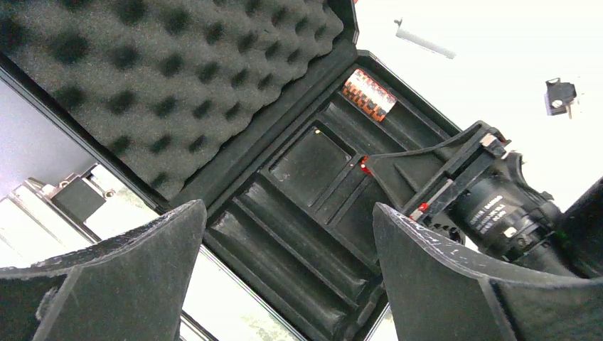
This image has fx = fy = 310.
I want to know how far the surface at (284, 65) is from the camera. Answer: 34.7 centimeters
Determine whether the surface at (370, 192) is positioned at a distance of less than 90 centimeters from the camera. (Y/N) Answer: Y
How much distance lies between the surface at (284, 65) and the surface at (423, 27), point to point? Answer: 27.5 centimeters
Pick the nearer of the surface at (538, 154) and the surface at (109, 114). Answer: the surface at (109, 114)
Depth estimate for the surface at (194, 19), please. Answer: 25.5 centimeters
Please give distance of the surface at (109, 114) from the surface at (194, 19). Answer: 10.4 centimeters
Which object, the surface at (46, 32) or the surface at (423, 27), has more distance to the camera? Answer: the surface at (423, 27)
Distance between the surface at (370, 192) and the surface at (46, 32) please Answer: 33.7 centimeters
